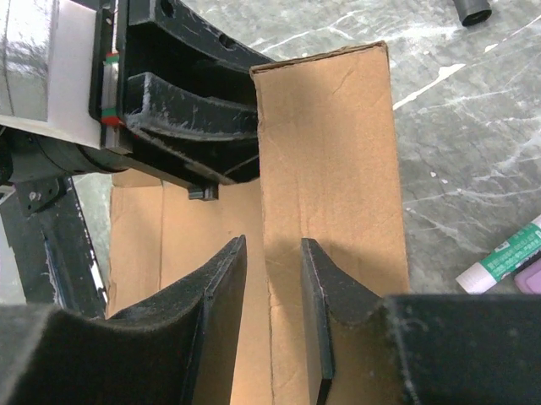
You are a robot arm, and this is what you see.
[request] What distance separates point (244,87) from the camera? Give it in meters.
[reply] 0.19 meters
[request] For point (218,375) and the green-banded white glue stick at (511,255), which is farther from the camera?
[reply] the green-banded white glue stick at (511,255)
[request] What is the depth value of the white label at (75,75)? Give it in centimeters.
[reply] 13 centimeters
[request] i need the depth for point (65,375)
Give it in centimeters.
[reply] 4 centimeters
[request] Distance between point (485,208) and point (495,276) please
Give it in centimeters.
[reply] 6 centimeters
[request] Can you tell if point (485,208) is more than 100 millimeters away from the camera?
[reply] yes
